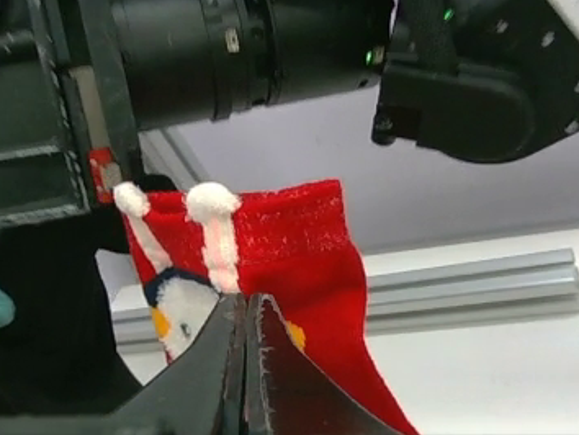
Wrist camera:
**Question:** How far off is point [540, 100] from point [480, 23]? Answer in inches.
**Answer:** 1.4 inches

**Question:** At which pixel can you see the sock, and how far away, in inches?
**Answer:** [283, 237], 5.5 inches

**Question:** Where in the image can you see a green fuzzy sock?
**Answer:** This photo doesn't show any green fuzzy sock.

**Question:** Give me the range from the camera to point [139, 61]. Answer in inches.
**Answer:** 8.8 inches

